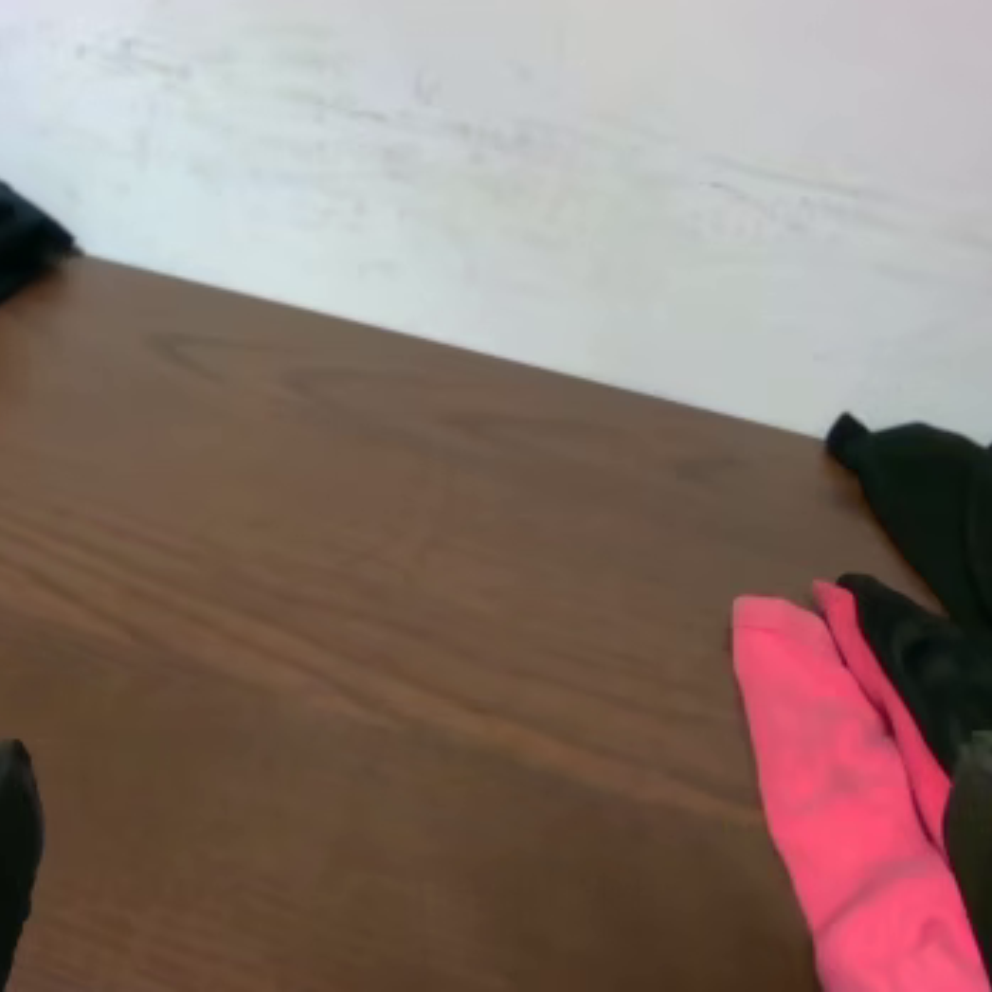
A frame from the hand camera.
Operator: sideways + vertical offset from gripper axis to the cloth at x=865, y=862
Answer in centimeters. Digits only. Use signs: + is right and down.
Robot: (12.4, 17.0)
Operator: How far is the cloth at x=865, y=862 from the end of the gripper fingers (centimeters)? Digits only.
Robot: 26.0
